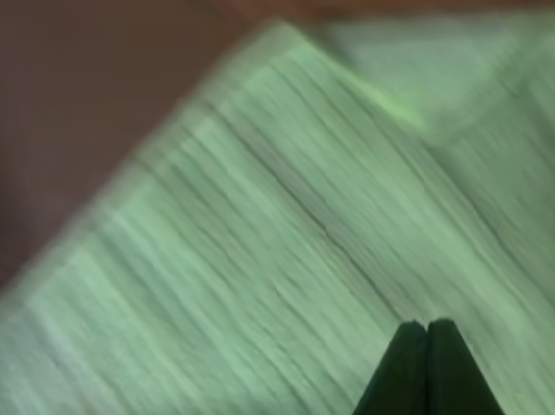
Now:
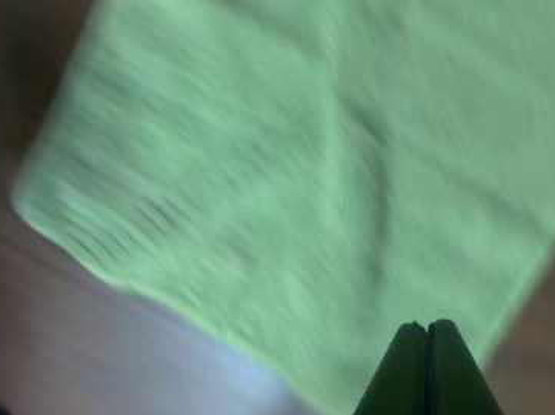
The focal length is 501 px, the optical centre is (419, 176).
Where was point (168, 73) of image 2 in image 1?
[96, 269]
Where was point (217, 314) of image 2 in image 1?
out of view
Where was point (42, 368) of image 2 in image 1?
out of view
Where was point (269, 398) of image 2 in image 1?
out of view
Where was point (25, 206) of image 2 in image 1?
out of view
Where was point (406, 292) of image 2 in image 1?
out of view
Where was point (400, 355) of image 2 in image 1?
on the gripper
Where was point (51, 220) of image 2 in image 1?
out of view
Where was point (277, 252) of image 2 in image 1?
out of view
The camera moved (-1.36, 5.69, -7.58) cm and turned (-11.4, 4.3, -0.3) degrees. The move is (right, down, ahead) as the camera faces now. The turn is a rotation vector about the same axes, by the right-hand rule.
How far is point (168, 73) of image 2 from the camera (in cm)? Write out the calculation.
Match in image 1: (96, 269)
Lens distortion: small
Corrected for the turn = (96, 269) rotated by (11.4, -4.3, 0.3) degrees = (46, 169)
Disparity in x = 46 − 168 = -122 px
Pixels from centre = 46 − 419 = -373 px
Depth = (focal length × move right − pixels from centre × move ahead) ÷ disparity = (501 × (-1.36) − (-373) × (-7.58)) ÷ (-122) = (-681.36 − 2827.34) ÷ (-122) = -3508.7 ÷ (-122) = 28.8 cm
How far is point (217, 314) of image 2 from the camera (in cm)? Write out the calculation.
Match in image 1: out of view, so can't triangulate
Depth by eye ≈ 30.2 cm
